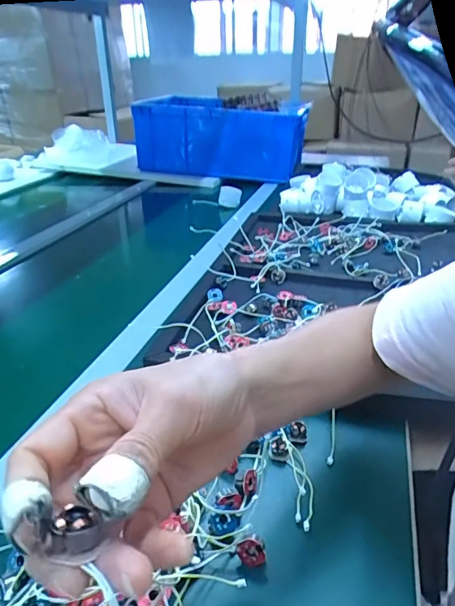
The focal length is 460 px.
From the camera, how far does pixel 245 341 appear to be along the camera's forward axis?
521 mm

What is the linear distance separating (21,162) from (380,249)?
123.7cm

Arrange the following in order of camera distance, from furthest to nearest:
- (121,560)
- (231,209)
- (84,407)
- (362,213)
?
1. (231,209)
2. (362,213)
3. (84,407)
4. (121,560)

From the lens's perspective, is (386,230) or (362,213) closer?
(386,230)

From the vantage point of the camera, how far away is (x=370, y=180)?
3.301 feet

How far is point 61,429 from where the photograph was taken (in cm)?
18.1

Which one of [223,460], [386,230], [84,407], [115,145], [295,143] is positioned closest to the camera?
[84,407]

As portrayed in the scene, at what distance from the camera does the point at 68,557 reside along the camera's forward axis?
150mm

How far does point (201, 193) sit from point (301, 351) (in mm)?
1047

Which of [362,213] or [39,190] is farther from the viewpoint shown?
[39,190]

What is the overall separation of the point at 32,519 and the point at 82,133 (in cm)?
160.8

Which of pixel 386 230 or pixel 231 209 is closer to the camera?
pixel 386 230

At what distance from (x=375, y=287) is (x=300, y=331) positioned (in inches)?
15.14

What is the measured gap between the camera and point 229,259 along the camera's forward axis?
2.412 feet

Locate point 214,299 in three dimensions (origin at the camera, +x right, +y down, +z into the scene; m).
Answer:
(-0.017, -0.005, 0.631)

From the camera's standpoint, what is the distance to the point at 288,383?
26.5 cm

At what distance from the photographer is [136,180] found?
1.354m

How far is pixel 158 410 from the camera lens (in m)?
0.183

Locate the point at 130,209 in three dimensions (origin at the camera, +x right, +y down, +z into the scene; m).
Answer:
(-0.255, -0.246, 1.219)

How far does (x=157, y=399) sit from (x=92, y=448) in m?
0.034

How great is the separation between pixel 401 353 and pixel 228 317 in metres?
0.302

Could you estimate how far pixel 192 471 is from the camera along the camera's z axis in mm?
216

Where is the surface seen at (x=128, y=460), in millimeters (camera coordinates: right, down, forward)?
(-36, 57, 169)
